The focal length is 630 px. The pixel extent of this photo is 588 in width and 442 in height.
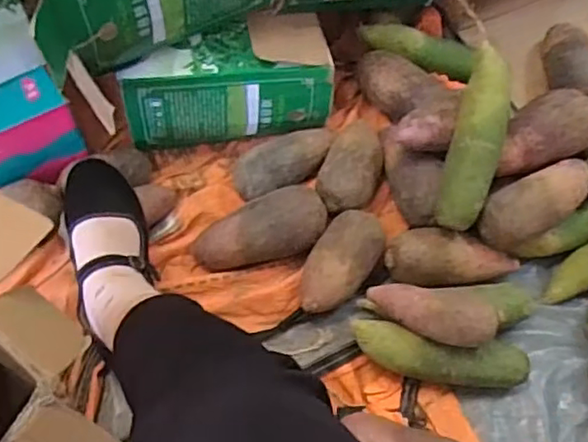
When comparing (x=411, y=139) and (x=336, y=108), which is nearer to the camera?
(x=411, y=139)

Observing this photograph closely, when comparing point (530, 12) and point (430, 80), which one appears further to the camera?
point (530, 12)

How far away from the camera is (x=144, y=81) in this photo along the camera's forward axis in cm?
74.8

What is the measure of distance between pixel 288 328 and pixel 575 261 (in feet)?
1.200

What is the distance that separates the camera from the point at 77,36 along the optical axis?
0.632m

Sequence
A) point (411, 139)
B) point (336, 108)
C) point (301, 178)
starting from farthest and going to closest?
point (336, 108) → point (301, 178) → point (411, 139)

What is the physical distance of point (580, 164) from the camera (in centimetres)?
75.0

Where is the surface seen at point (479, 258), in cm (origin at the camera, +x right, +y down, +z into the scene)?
(22.2, 4.4, 74.7)

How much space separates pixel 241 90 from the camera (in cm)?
78.1

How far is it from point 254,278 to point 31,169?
0.300 meters

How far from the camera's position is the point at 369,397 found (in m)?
0.713

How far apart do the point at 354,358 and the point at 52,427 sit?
0.441 meters

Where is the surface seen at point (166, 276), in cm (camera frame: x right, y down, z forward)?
(-16.1, 7.0, 78.4)

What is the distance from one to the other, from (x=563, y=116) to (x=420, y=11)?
1.064ft

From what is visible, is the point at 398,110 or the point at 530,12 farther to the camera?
the point at 530,12

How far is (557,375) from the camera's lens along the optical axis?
74.1 cm

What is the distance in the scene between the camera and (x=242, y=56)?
2.518 feet

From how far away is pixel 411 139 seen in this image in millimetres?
757

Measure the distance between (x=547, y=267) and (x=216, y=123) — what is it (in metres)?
0.465

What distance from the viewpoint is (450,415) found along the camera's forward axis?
71.2cm

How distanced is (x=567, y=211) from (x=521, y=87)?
0.905ft

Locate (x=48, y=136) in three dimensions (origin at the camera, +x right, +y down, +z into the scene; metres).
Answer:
(-0.293, -0.100, 0.746)

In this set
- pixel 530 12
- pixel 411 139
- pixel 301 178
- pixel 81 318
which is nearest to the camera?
pixel 81 318
